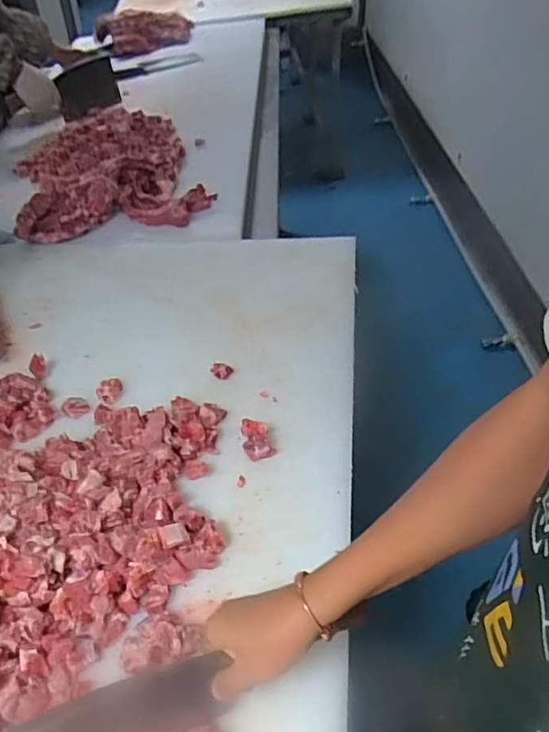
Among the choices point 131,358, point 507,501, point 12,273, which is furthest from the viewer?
point 12,273

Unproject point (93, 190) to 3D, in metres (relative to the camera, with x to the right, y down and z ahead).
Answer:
(-0.381, -0.322, 1.268)

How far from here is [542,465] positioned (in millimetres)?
390

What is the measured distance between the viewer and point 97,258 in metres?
1.169

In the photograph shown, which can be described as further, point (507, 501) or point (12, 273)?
point (12, 273)

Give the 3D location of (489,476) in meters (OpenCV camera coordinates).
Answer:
(0.154, 0.088, 0.409)

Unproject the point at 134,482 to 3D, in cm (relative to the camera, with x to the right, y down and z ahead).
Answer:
(-18.1, 15.9, 68.7)

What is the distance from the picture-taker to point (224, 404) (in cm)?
84.1

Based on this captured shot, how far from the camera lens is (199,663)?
17.22 inches

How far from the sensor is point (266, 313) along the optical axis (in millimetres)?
1033

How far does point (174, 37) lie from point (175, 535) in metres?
1.841

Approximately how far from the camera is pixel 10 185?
55.53 inches

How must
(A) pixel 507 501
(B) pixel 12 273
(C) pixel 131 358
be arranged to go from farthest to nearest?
(B) pixel 12 273, (C) pixel 131 358, (A) pixel 507 501

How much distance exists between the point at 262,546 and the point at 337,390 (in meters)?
0.300

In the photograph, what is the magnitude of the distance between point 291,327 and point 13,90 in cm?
105.0

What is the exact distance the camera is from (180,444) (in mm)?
749

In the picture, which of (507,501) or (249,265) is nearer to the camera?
(507,501)

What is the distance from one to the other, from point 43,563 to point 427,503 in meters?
0.414

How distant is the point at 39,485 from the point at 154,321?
417 millimetres

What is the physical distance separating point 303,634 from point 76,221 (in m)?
1.055

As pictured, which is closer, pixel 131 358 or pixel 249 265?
pixel 131 358

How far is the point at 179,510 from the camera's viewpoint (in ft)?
2.185

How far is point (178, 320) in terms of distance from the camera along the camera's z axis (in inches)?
40.21
